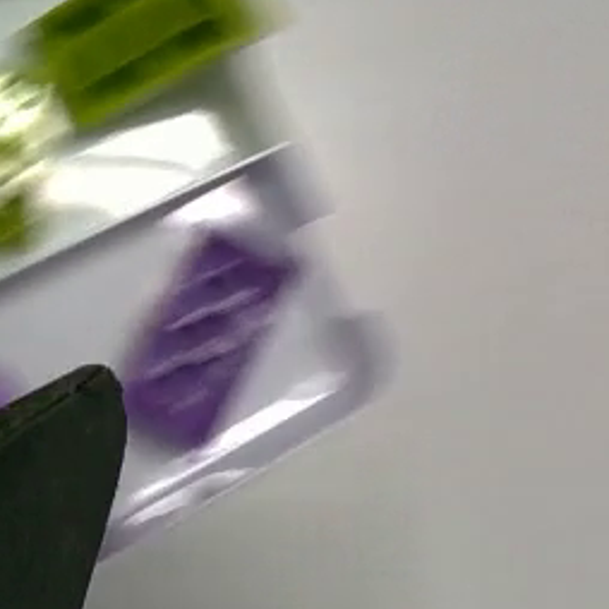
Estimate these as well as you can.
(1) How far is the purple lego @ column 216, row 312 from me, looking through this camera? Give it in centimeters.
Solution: Around 27.4 centimeters.
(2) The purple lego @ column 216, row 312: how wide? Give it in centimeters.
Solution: That'd be about 3.0 centimeters.
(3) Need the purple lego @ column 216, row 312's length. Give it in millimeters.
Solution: It's 61 millimeters long.
